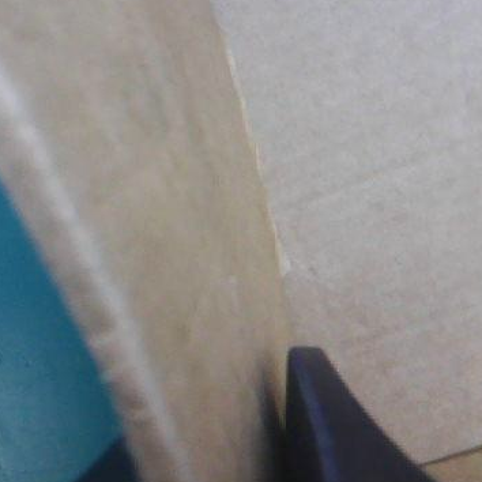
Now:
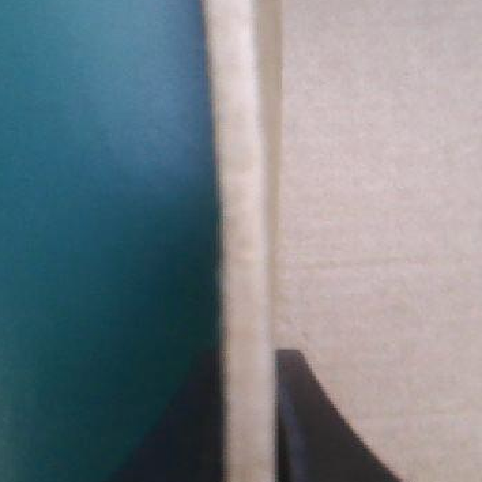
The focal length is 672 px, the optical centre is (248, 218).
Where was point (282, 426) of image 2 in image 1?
on the gripper
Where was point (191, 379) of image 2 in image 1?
on the gripper
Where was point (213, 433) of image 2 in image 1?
on the gripper
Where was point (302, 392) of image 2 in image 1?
on the gripper
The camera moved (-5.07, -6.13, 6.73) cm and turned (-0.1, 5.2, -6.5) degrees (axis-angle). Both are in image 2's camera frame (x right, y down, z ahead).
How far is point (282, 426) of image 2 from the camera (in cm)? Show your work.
Match in image 1: it moves with the camera, so can't triangulate
Depth by eye ≈ 8.9 cm
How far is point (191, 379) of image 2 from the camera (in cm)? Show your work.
Match in image 1: it moves with the camera, so can't triangulate
Depth by eye ≈ 10.2 cm
